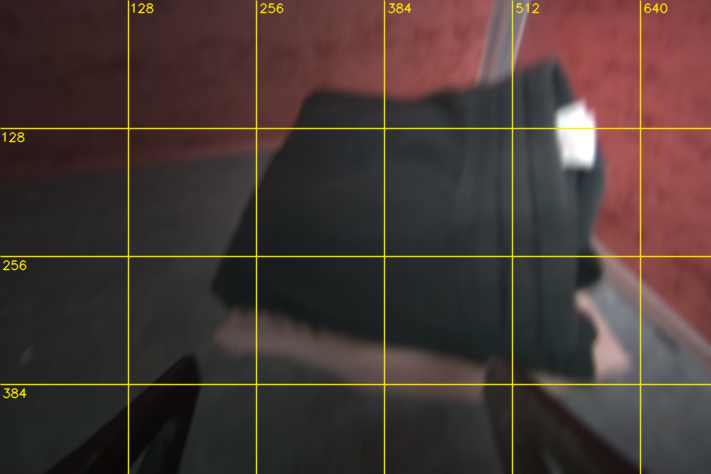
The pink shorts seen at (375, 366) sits 8 cm from the gripper's fingertips.
